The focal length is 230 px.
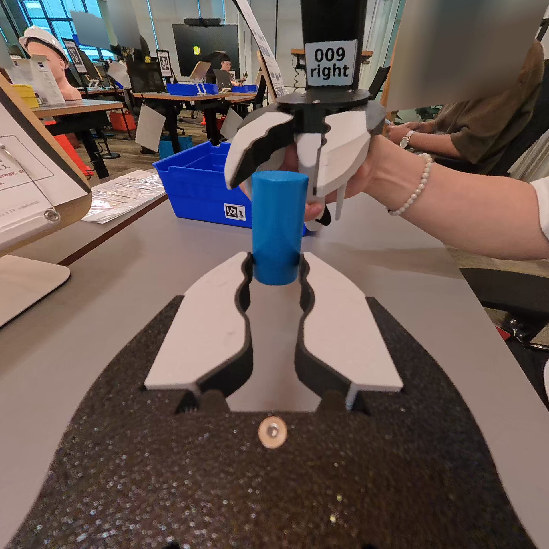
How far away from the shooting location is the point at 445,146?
0.847 metres

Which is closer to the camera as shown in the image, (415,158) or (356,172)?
(356,172)

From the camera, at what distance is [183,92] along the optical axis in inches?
107.86

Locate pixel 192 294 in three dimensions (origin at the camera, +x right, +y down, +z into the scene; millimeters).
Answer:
(-33, 8, 94)

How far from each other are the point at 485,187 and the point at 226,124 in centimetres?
438.4

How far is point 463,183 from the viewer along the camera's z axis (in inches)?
10.78

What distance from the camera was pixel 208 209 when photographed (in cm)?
43.4

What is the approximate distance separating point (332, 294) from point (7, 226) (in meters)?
0.302

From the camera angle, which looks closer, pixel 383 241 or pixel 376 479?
pixel 376 479

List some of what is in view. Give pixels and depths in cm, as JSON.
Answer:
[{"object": "printed sheet", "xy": [27, 184], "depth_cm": 24.0}, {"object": "blue bin", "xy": [196, 190], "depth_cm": 41.0}, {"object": "blue cylinder", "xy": [277, 226], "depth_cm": 11.8}, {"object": "grey table", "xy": [401, 312], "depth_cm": 29.1}]

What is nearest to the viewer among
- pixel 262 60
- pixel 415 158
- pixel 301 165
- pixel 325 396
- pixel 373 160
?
pixel 325 396

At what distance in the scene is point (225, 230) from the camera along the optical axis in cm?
43.7

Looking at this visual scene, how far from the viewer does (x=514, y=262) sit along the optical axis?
1.619 metres

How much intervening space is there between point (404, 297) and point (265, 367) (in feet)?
0.691

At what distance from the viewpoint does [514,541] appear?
39 mm

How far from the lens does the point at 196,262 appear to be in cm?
35.9

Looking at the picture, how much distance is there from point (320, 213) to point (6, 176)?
1.030 ft

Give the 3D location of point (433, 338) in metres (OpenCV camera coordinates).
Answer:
(0.181, 0.073, 0.262)
